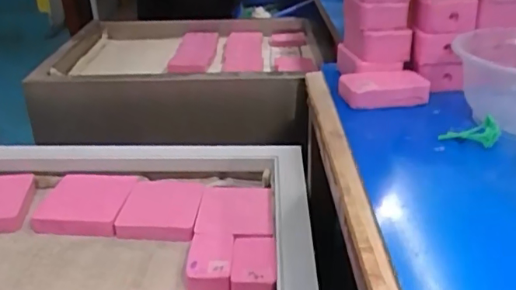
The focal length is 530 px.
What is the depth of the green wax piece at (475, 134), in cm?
39.9
